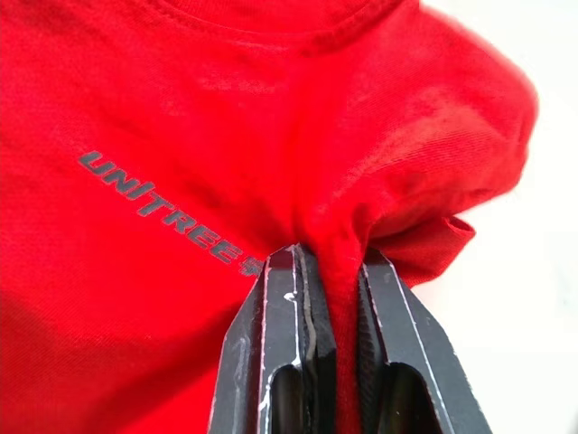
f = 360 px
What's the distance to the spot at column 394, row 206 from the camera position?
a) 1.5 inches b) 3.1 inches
b
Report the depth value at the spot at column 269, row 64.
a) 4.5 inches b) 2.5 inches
a
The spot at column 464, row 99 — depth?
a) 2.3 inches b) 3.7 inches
b
